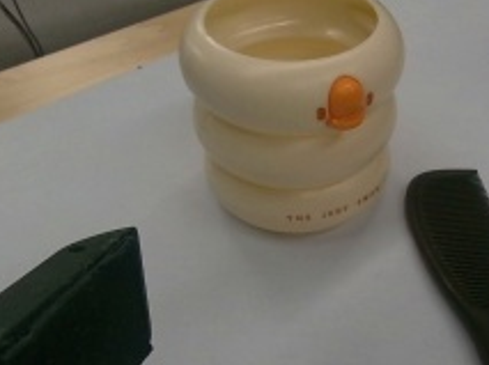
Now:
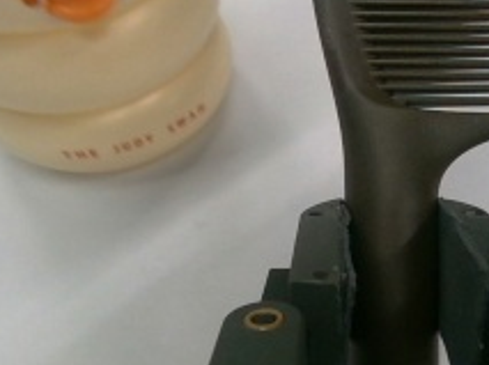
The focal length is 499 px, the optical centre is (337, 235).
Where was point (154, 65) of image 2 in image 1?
[362, 158]
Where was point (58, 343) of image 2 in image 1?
[283, 352]
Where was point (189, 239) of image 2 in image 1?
[367, 283]
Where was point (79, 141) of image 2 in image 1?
[297, 208]
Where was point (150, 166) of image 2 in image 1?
[330, 230]
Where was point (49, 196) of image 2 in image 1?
[259, 249]
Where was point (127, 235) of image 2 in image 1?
[321, 278]
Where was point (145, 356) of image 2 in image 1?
[348, 364]
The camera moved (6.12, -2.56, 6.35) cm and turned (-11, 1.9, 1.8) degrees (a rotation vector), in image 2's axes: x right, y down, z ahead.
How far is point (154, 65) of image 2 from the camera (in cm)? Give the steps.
In image 1: (362, 158)
Lens distortion: small
Without the rotation = (362, 158) rotated by (11, -1.9, -1.8) degrees = (342, 55)
Parallax in x = 342 - 154 = 188 px
Pixels from centre = 342 - 337 = 5 px
Depth = (focal length × move right - pixels from centre × move ahead) / parallax = (499 × 6.12 - 5 × 6.35) / 188 = (3053.88 - 31.75) / 188 = 3022.13 / 188 = 16.1 cm
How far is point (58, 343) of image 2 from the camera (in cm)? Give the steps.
In image 1: (283, 352)
Lens distortion: small
Without the rotation = (283, 352) rotated by (11, -1.9, -1.8) degrees = (270, 256)
Parallax in x = 270 - 58 = 212 px
Pixels from centre = 270 - 337 = -67 px
Depth = (focal length × move right - pixels from centre × move ahead) / parallax = (499 × 6.12 - (-67) × 6.35) / 212 = (3053.88 - (-425.45)) / 212 = 3479.33 / 212 = 16.4 cm
